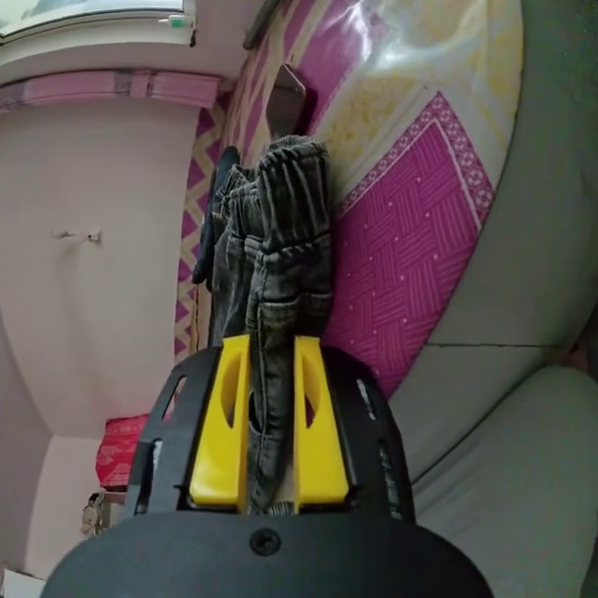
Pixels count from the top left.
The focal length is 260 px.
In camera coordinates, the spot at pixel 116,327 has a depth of 2.708 meters.
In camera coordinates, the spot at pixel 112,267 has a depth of 2.401 meters.
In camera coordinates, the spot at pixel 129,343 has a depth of 2.878 meters.
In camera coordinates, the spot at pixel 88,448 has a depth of 2.949 meters.
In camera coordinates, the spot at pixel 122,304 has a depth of 2.616 meters.
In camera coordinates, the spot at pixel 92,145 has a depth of 1.828 meters.
